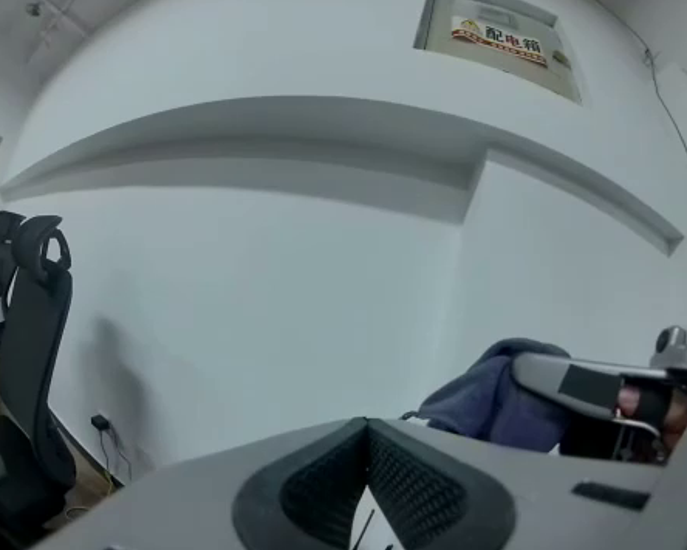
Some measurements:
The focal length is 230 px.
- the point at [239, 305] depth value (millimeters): 550
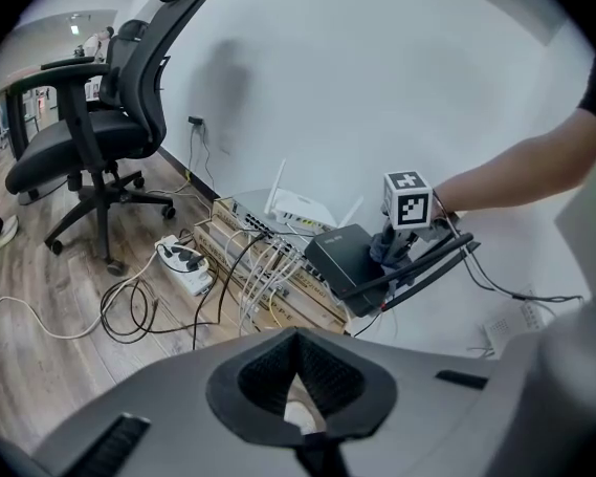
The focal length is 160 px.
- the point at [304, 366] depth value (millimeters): 87
